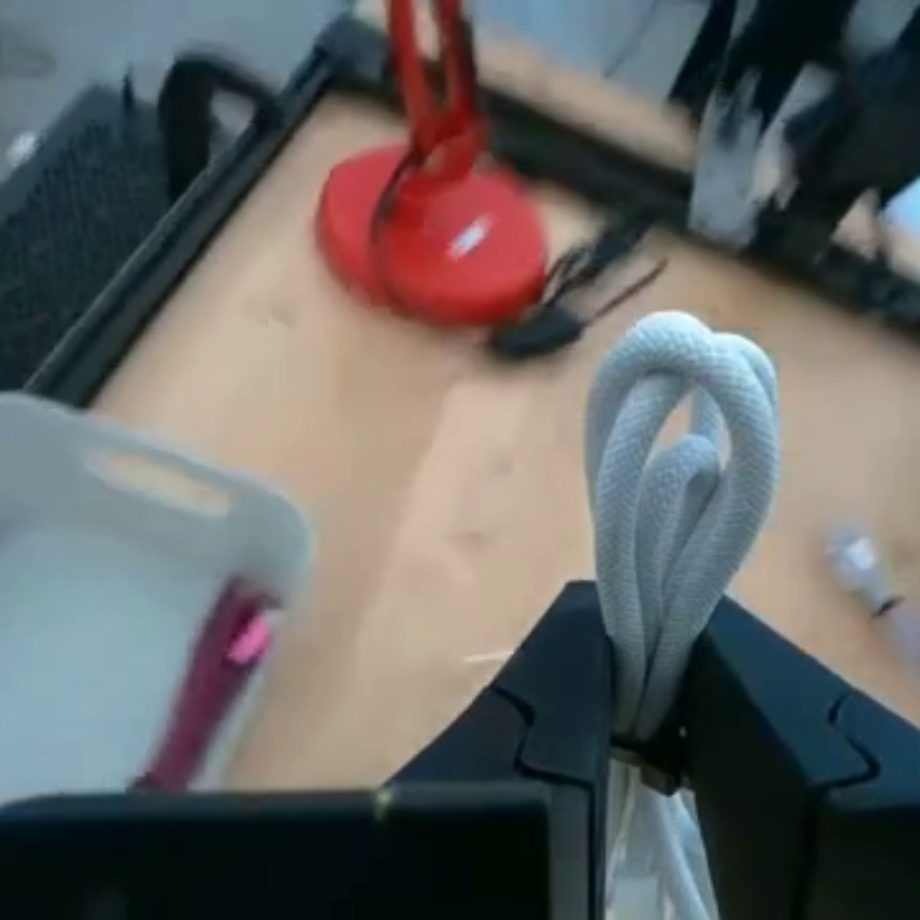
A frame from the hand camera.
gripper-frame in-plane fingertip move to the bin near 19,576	Left 9.2 inches and down 4.0 inches.
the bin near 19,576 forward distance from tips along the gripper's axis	8.1 inches.
